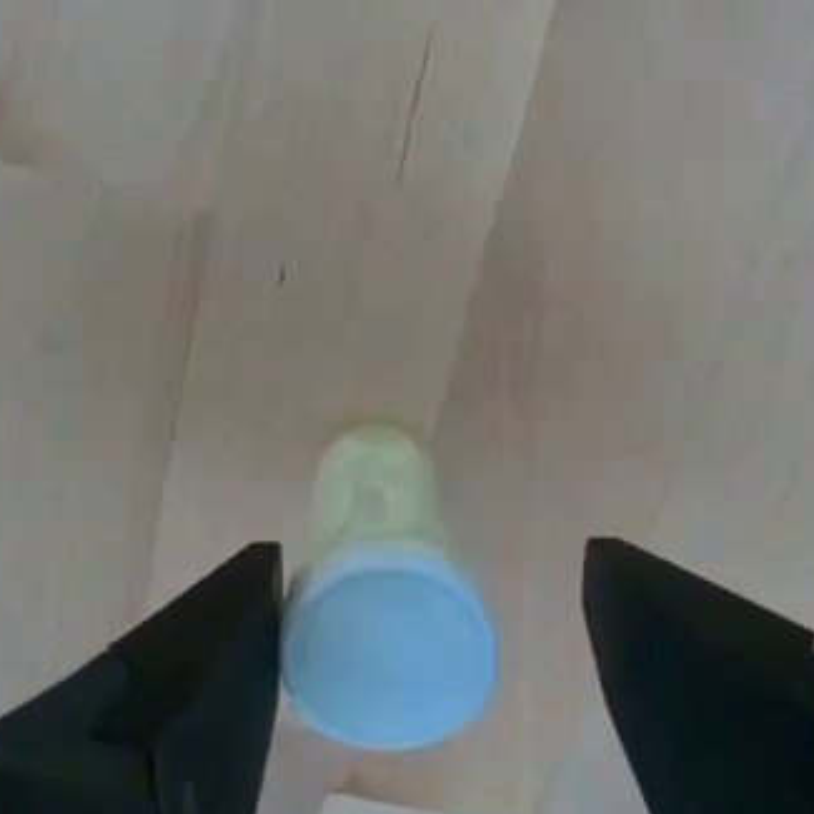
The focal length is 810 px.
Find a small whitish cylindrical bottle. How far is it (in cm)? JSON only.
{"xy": [389, 642], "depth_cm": 9.6}
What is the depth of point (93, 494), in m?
0.157
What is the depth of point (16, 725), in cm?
6.1
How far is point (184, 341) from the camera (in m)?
0.148
